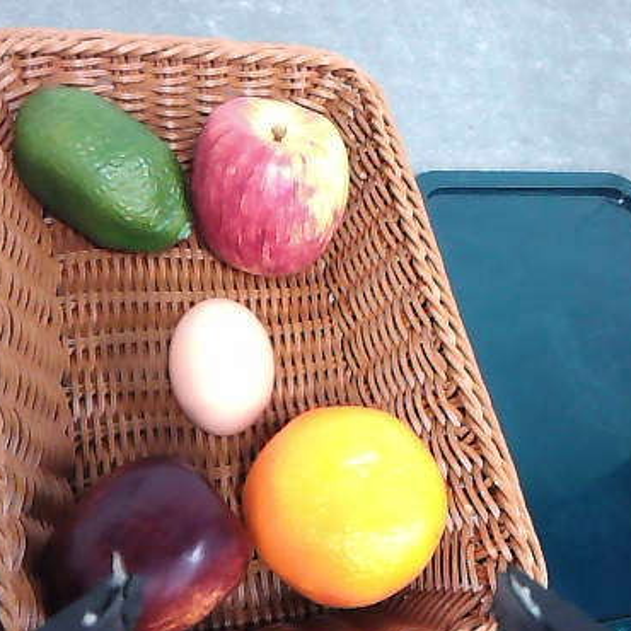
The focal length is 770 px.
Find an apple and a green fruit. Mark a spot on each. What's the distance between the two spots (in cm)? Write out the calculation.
Apple: at (270, 162), depth ≈ 31.9 cm
Green fruit: at (94, 166), depth ≈ 32.1 cm
Offset in the image plane ≈ 7.3 cm
Depth offset = 32.1 - 31.9 = 0.2 cm
Total distance = √(offset in the image plane² + depth offset²) = √(7.3² + 0.2²) = 7.3 cm
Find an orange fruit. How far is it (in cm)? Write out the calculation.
Pixel: (345, 490)
Edge pixels: (276, 434), (417, 575)
Apparent size = √((417 - 276)² + (575 - 434)²) = 199 px
Actual size ≈ 7.3 cm
Depth = focal length · actual size / apparent size = 770 · 7.3 / 199 = 28.2 cm
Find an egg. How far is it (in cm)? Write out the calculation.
Pixel: (220, 345)
Edge pixels: (221, 299), (221, 434)
Apparent size = 434 - 299 = 135 px
Actual size ≈ 5.6 cm
Depth = focal length · actual size / apparent size = 770 · 5.6 / 135 = 31.9 cm
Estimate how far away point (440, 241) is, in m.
0.430
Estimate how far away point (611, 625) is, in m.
0.354
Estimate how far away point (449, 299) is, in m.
0.335
